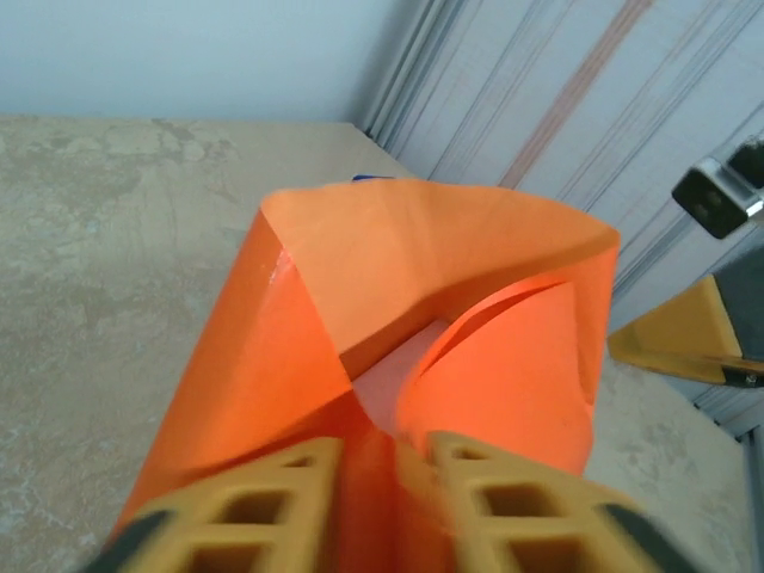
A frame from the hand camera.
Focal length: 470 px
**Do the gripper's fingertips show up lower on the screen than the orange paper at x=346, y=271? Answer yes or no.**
Yes.

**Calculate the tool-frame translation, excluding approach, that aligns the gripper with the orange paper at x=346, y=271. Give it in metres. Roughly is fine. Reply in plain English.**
The alignment correction needed for the orange paper at x=346, y=271 in the gripper's own frame is 0.01 m left and 0.03 m up.

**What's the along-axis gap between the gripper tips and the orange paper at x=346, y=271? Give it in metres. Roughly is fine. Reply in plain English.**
For the fingertips to be even with the orange paper at x=346, y=271, the arm must advance 0.03 m.

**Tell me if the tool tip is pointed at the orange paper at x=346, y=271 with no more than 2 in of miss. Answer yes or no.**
yes

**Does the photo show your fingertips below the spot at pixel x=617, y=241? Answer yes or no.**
Yes.

